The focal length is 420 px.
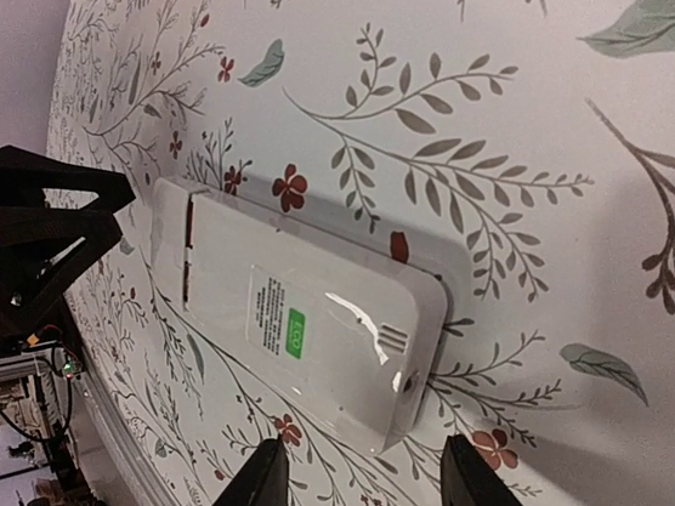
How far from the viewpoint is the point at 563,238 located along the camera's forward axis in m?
0.083

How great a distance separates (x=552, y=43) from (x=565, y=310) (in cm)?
6.2

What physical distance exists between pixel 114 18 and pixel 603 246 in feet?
1.202

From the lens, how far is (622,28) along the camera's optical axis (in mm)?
66

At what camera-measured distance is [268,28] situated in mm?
142

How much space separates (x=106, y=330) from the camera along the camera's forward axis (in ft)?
1.072

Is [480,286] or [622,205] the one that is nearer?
[622,205]

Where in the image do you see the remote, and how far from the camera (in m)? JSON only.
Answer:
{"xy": [296, 319], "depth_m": 0.119}

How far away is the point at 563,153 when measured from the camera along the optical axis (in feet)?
0.265

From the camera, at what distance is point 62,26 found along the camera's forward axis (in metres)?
0.459

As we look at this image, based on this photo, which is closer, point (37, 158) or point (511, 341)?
point (511, 341)

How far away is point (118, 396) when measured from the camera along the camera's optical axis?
0.335m

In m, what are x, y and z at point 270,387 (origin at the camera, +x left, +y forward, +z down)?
(0.028, 0.163, 0.055)

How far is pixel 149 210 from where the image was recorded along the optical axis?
8.89 inches

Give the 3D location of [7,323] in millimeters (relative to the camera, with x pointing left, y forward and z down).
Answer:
(157, 152, 34)

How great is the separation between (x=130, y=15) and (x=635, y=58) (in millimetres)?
312

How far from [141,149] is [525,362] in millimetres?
234
